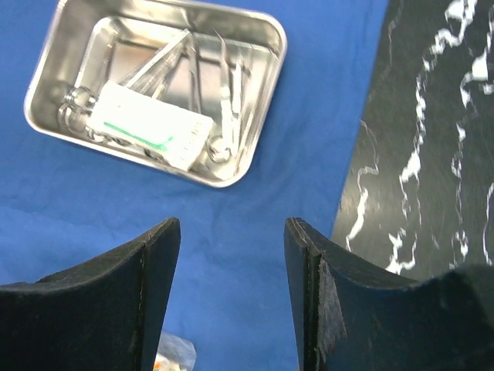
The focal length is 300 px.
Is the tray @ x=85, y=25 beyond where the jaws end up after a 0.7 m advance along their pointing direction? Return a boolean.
false
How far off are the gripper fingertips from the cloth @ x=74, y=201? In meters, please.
0.25 m
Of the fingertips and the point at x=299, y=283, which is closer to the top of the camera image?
the fingertips
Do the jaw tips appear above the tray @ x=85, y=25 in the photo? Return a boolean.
false
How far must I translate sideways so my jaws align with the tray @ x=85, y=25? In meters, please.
left: 0.17 m
